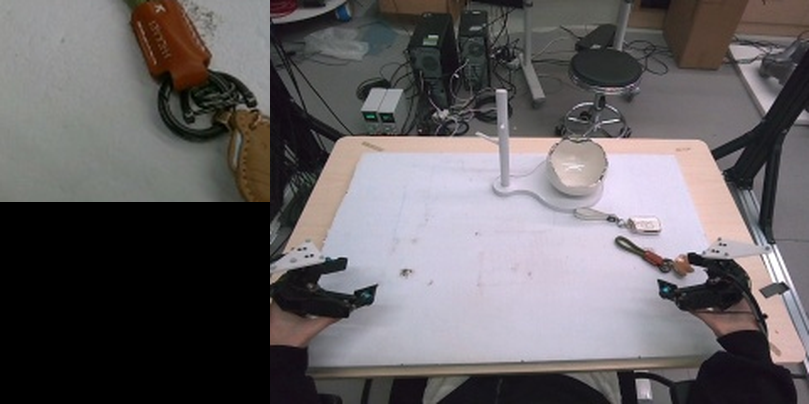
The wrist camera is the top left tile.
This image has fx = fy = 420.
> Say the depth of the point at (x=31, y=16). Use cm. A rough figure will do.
about 18 cm
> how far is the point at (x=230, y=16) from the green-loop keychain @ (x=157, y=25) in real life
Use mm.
about 39 mm
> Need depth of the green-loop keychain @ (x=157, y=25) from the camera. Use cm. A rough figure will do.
about 17 cm
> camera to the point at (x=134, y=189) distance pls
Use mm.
about 151 mm
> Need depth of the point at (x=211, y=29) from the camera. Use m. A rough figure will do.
about 0.19 m
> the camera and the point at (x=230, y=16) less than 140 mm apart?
no
